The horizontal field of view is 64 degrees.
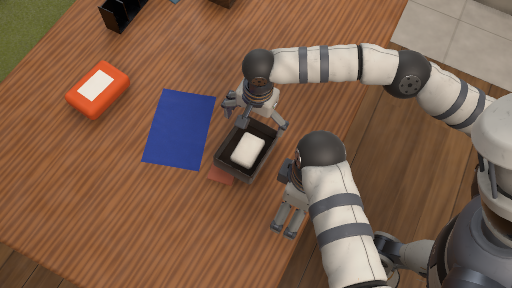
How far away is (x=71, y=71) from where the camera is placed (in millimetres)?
1131

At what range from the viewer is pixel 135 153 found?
1.043 metres

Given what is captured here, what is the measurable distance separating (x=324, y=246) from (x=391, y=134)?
61.77 inches

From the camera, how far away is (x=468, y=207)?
743mm

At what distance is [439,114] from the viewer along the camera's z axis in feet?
2.515

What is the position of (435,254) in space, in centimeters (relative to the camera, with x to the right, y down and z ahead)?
(37.3, 23.0, 85.3)

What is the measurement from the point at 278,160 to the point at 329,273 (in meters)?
0.585

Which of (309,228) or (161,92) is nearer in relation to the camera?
(161,92)

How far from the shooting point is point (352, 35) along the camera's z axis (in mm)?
1229

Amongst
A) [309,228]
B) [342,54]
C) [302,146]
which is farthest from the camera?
[309,228]

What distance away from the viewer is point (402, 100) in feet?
6.644

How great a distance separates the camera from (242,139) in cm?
104.5

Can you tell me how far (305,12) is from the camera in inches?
49.46

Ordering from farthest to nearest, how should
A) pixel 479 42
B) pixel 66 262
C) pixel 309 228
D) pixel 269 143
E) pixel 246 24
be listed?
pixel 479 42 → pixel 309 228 → pixel 246 24 → pixel 269 143 → pixel 66 262

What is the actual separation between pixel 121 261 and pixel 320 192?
61.1cm

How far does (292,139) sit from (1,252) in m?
1.328

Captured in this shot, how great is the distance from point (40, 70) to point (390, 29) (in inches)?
40.09

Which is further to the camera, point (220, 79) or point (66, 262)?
point (220, 79)

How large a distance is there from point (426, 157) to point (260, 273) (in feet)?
4.150

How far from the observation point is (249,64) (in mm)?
749

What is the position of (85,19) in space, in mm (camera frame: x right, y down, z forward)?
(-501, -366, 1205)

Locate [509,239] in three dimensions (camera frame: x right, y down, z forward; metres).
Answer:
(0.356, 0.134, 0.577)

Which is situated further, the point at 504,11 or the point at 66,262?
the point at 504,11
